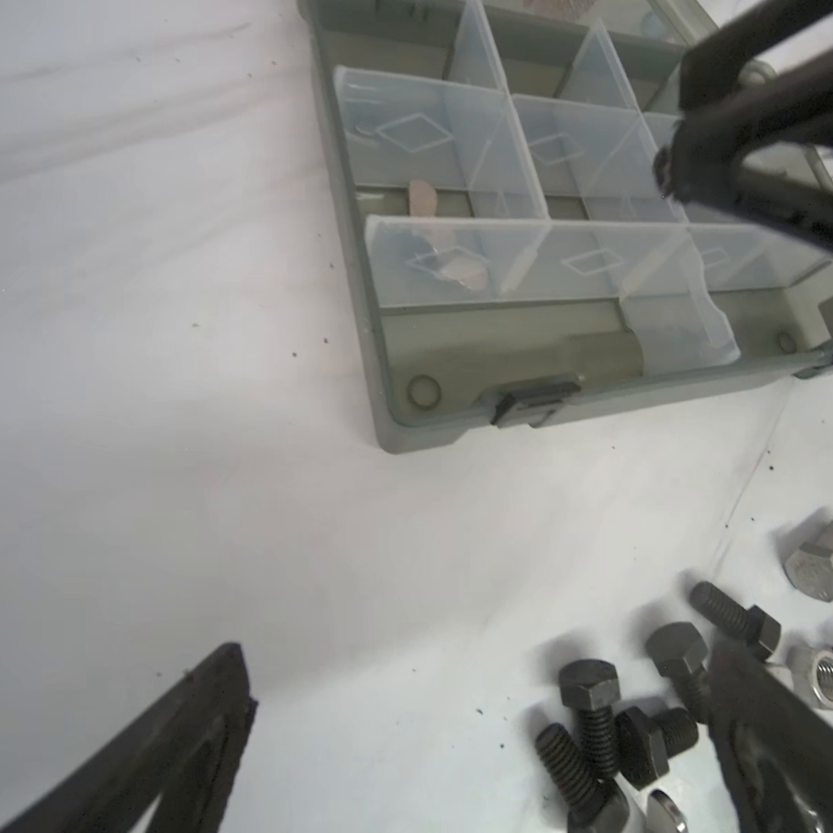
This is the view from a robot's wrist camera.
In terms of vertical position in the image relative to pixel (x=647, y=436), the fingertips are further down.
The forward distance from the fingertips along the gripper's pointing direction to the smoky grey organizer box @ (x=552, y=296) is 18 cm.
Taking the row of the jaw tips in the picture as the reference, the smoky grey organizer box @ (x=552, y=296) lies above it.
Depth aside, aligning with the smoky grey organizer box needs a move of 4 cm to the right and 3 cm up.
